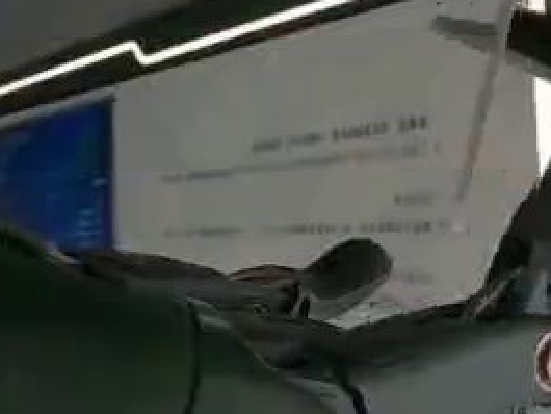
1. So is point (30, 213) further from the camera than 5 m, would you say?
Yes.
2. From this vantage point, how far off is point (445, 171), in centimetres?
334.1 cm.
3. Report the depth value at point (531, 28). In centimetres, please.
115.4 cm.
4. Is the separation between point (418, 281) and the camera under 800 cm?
Yes.
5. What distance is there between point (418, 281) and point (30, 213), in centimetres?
332.2 cm.
